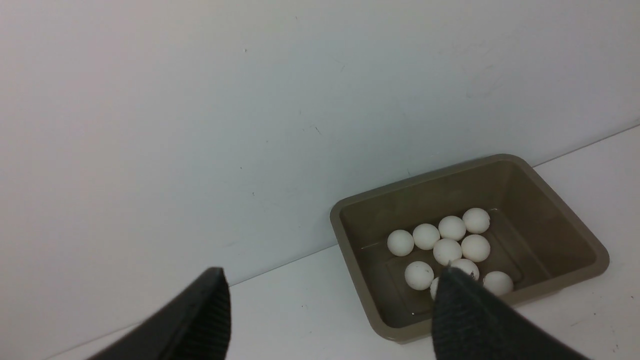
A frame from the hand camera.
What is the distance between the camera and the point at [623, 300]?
roughly 60.4 cm
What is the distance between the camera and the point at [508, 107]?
roughly 65.6 cm
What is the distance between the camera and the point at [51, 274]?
roughly 54.6 cm
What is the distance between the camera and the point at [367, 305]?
roughly 54.2 cm
